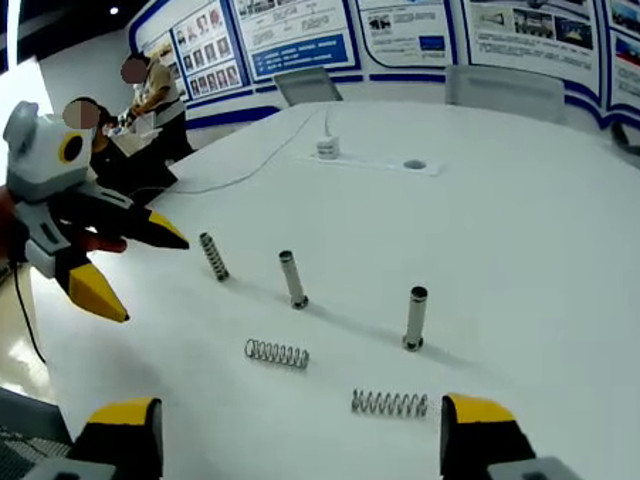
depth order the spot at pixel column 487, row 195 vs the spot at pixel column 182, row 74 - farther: the spot at pixel column 182, row 74
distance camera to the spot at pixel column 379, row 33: 5.8ft
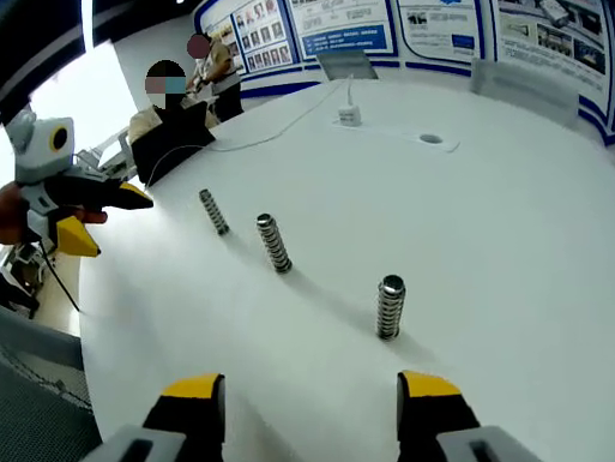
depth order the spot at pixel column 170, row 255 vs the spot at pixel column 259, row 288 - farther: the spot at pixel column 170, row 255
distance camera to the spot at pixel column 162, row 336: 0.6ft
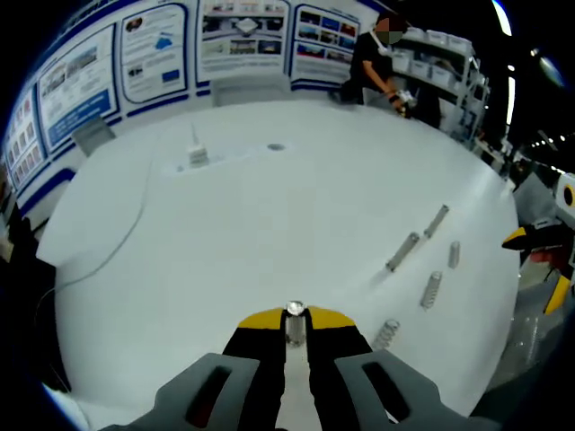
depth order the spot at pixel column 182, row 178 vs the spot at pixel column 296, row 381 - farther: the spot at pixel column 182, row 178
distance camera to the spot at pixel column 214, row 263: 0.6ft
